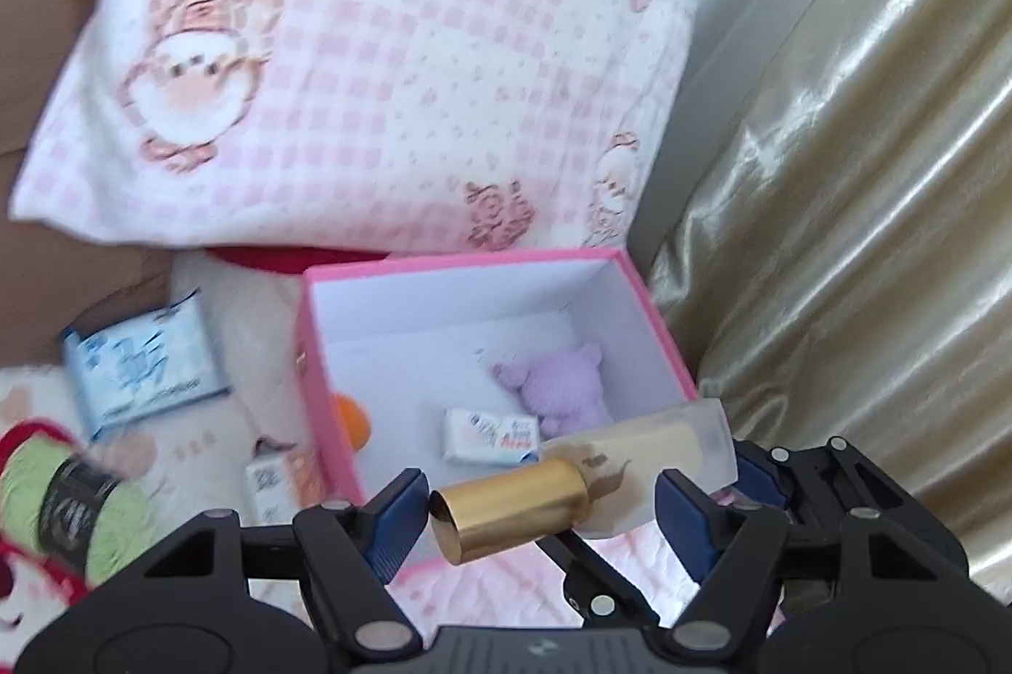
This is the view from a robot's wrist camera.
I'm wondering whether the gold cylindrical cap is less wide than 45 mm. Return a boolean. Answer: True
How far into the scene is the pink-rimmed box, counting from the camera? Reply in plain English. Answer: The distance between the lens and the pink-rimmed box is 469 mm.
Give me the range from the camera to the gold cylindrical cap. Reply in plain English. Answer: The scene depth at the gold cylindrical cap is 141 mm.
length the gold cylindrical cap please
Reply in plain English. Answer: The estimate for the length of the gold cylindrical cap is 45 mm.
